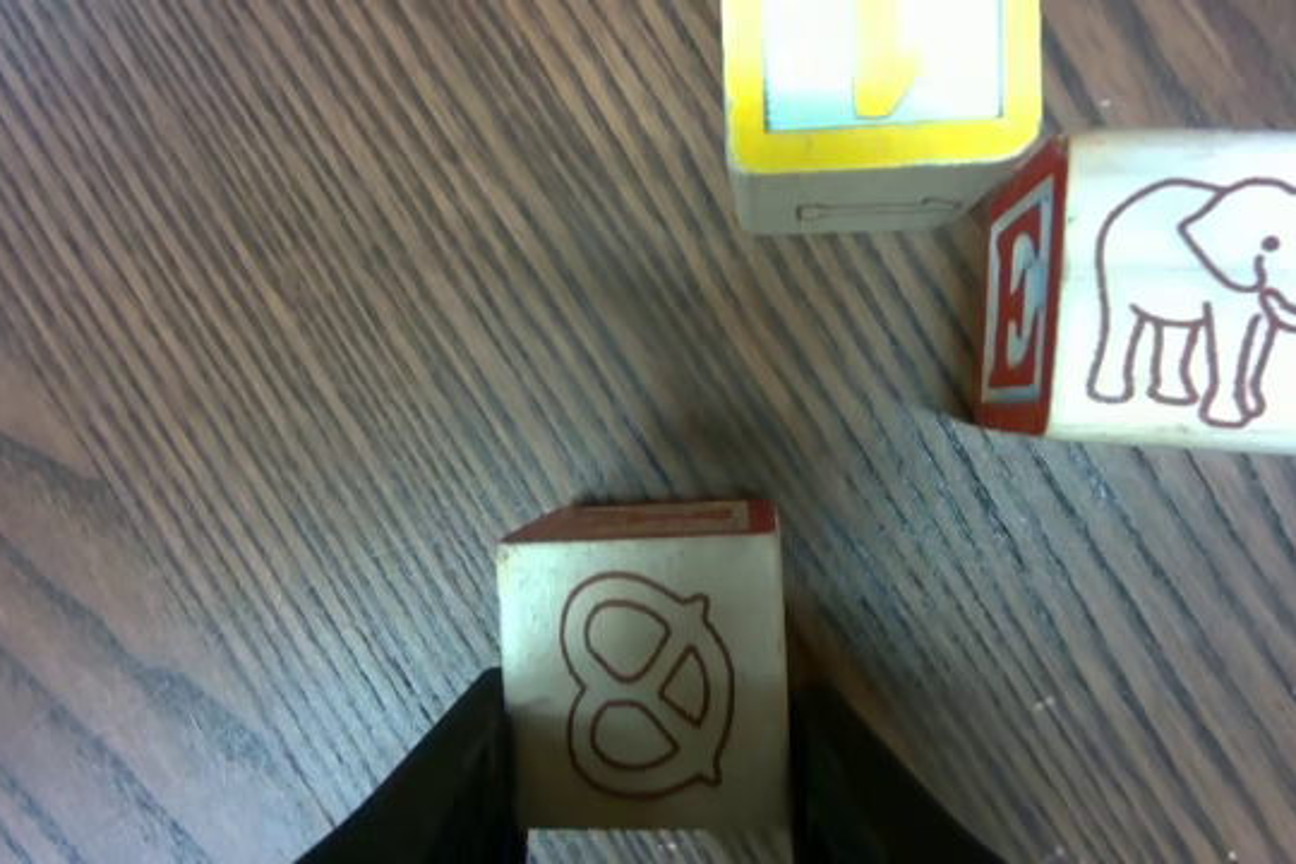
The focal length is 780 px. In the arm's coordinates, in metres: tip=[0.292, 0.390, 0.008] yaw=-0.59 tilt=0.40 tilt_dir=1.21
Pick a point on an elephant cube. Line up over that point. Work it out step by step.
Elephant cube: pixel (1198, 303)
Spot straight below the gripper: (675, 715)
Error right in the picture ≈ 0.050 m
Error up in the picture ≈ 0.046 m
Picture right, in the arm's axes = (cos(yaw), sin(yaw)) = (cos(-0.59), sin(-0.59)) = (0.831, -0.556)
Picture up, in the arm's axes = (-sin(yaw), cos(yaw)) = (0.556, 0.831)
Move = error right · picture right + error up · picture up = 0.050 · (0.831, -0.556) + 0.046 · (0.556, 0.831) = (0.067, 0.010) m
New position = tip + move = (0.292, 0.390) + (0.067, 0.010) = (0.359, 0.400) m
Distance to move = √(0.067² + 0.010²) = 0.068 m
Lined up to begin with (within 0.02 m)? 0.068 ≥ 0.02, so no
